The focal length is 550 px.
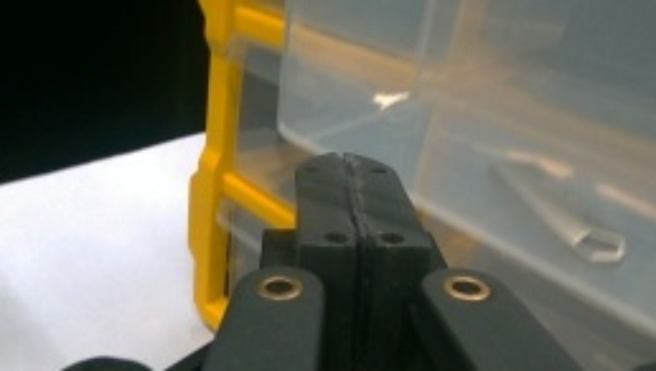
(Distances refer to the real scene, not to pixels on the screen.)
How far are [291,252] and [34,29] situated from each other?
3.642ft

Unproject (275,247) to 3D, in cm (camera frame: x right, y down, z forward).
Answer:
(-0.9, 1.1, 9.4)

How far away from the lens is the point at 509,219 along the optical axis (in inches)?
8.46

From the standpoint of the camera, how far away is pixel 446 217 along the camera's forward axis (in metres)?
0.230

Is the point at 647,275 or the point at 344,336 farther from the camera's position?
the point at 647,275

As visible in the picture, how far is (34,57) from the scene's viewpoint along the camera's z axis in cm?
103.0

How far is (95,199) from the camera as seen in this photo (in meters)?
0.489

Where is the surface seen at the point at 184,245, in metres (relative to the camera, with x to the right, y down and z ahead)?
(-0.120, 0.050, 0.453)

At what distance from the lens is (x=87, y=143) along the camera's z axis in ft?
3.862

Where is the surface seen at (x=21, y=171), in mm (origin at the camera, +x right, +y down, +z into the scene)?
(-631, -29, 1099)

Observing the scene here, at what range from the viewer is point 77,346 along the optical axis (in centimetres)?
34.1

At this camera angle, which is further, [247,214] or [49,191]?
[49,191]

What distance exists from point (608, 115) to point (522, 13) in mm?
44

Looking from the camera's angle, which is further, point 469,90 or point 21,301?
point 21,301

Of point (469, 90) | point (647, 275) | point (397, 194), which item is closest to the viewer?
point (397, 194)

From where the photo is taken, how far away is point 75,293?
0.382m

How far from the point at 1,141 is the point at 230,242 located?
926 millimetres

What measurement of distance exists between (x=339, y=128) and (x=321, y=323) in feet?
0.623

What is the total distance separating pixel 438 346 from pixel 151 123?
128.7 centimetres

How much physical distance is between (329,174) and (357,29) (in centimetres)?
13.4

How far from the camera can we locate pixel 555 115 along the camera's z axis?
7.66 inches

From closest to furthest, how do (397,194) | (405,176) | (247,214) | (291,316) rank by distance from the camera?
(291,316) → (397,194) → (405,176) → (247,214)

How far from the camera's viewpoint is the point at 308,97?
0.259 m
